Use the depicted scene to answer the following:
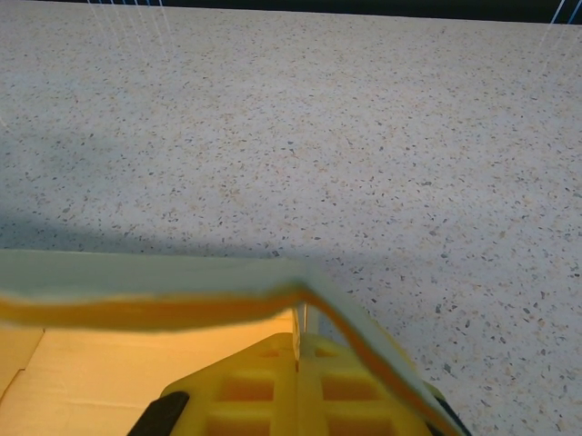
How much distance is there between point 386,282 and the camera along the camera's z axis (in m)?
0.206

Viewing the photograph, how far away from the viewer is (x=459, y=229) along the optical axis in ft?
0.749

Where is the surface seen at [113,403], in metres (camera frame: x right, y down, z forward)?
(-0.086, 0.087, 0.169)

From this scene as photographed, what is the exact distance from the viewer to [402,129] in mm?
293

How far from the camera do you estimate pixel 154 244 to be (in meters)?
0.228

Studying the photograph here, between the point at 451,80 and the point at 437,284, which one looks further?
the point at 451,80

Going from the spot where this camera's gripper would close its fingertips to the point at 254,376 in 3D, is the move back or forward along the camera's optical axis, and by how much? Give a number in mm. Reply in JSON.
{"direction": "back", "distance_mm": 22}

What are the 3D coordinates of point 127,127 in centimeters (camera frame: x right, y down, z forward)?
(-14.2, -8.1, 30.6)

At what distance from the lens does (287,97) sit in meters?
0.326

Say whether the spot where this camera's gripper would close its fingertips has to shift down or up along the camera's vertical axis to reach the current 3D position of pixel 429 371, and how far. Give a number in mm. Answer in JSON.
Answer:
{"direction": "down", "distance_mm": 40}

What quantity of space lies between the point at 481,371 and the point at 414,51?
0.327 metres

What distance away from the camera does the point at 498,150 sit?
0.274m

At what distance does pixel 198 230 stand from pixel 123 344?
0.081 meters

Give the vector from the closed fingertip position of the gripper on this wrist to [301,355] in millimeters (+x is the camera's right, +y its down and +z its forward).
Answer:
(1, -5, -15)

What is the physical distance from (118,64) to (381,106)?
28.0cm

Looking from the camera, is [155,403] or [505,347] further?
[505,347]

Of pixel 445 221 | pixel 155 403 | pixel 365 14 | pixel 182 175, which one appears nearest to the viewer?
pixel 155 403

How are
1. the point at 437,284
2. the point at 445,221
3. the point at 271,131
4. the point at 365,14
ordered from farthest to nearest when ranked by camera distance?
1. the point at 365,14
2. the point at 271,131
3. the point at 445,221
4. the point at 437,284

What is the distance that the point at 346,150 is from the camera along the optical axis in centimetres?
27.9

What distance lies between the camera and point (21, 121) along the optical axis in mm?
317

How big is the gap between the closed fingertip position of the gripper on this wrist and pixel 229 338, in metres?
0.103

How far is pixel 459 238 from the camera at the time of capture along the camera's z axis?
0.224 meters

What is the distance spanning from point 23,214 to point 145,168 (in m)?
0.088

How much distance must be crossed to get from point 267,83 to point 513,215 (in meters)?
0.240

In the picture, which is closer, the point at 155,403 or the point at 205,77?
the point at 155,403

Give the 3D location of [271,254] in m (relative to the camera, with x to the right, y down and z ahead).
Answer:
(-0.013, 0.021, 0.221)
